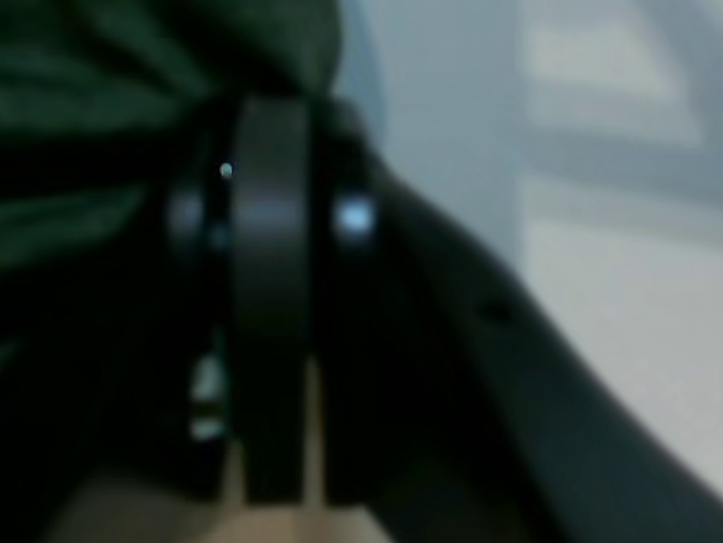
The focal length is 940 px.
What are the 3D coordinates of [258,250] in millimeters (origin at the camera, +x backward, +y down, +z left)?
(-92, -2, 10)

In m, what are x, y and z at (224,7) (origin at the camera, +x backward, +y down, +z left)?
(-0.111, -0.032, 0.017)

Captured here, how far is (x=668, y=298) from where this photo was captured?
123mm

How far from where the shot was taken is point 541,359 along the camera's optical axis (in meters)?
0.076

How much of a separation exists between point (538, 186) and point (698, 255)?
0.070 ft

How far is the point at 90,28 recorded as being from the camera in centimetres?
11.7

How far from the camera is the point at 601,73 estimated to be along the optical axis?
11.9 centimetres

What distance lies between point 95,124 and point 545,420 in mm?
73

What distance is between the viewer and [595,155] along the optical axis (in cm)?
12.1

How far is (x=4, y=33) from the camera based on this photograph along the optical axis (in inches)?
4.74

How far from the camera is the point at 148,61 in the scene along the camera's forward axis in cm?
11.6

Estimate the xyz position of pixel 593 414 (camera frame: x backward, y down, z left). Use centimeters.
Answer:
(-7.0, 1.0, -1.7)

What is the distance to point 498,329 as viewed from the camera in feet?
0.260

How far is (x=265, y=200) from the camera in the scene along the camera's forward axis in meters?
0.093

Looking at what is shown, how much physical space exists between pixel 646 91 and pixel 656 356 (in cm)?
3.4
